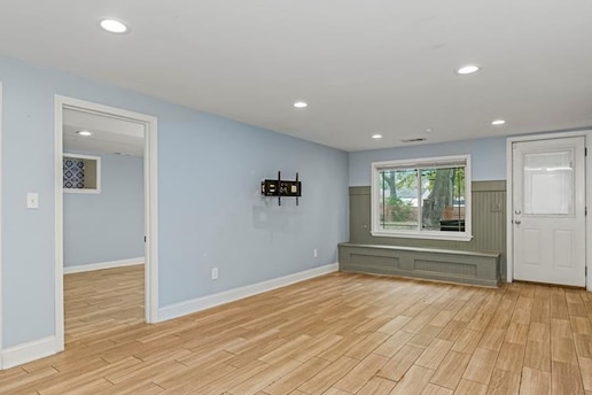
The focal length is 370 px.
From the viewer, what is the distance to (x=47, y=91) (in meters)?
2.82

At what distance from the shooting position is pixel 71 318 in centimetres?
383

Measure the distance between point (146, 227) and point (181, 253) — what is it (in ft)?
1.64

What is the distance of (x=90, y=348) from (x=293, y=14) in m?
3.03

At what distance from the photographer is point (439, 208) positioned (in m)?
6.61

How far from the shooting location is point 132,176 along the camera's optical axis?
7.40 meters

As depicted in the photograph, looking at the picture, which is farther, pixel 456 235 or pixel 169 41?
pixel 456 235

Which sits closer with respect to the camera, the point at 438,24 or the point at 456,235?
the point at 438,24

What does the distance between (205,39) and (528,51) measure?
223 cm

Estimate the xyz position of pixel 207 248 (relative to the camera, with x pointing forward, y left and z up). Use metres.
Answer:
(4.26, 1.04, -0.59)

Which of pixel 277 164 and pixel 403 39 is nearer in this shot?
pixel 403 39

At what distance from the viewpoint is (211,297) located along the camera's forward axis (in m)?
4.30

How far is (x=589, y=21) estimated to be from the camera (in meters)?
2.23

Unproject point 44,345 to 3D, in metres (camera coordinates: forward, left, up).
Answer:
(2.82, 1.97, -1.15)

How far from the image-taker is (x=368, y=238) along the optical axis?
7.14m

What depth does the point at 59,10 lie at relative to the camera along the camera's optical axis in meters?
1.96

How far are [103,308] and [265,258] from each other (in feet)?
6.87

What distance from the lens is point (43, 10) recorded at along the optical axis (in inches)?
76.9

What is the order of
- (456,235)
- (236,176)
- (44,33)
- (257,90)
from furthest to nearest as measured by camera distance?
(456,235) → (236,176) → (257,90) → (44,33)

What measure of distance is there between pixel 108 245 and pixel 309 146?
4.31 m

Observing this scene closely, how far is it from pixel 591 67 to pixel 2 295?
476cm

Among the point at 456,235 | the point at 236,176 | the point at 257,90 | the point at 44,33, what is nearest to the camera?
the point at 44,33

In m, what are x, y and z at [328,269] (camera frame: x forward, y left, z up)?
(6.63, -0.56, -1.25)
